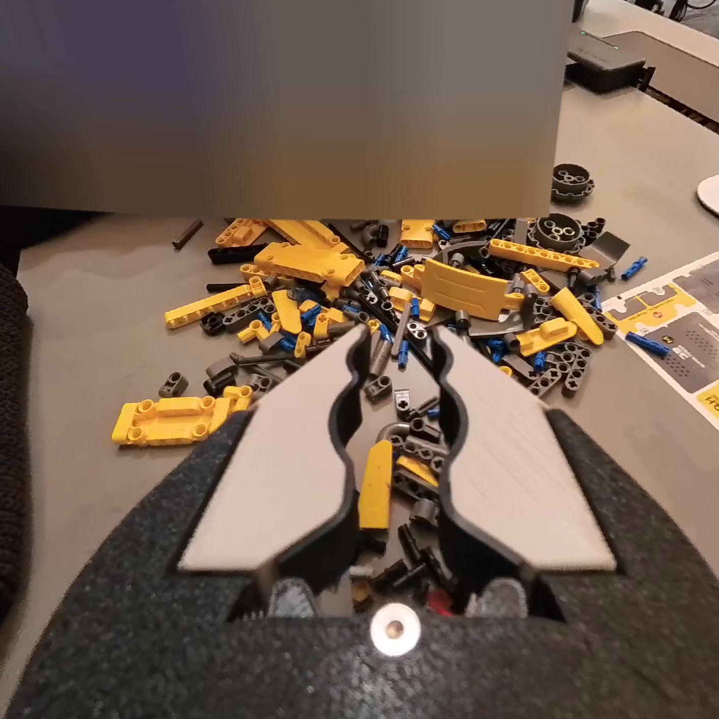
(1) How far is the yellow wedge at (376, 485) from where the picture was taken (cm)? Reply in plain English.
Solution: The estimated depth of the yellow wedge at (376, 485) from the camera is 18.5 centimeters.
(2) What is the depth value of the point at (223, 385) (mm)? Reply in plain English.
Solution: The point at (223, 385) appears at a camera distance of 237 millimeters.
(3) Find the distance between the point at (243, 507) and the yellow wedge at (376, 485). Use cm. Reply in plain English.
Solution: The vector from the point at (243, 507) to the yellow wedge at (376, 485) has a length of 11.8 centimeters.
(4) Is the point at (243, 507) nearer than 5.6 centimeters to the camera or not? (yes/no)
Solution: no
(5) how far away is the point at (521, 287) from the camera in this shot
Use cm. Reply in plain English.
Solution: Looking through the camera, the point at (521, 287) is about 23.3 centimeters away.
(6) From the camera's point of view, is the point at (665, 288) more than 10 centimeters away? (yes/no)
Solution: yes
